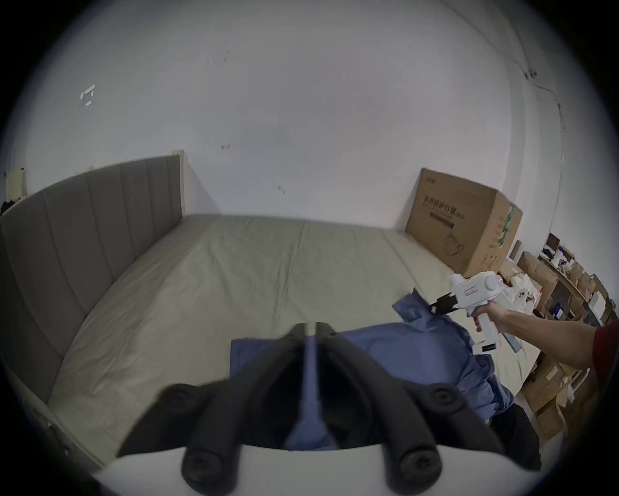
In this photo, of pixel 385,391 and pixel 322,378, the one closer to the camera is pixel 385,391.
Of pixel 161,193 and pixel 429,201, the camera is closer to pixel 161,193.
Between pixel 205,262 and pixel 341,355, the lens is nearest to pixel 341,355.
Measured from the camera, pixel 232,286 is 18.8 in away.
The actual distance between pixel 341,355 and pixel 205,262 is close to 23.6 in.
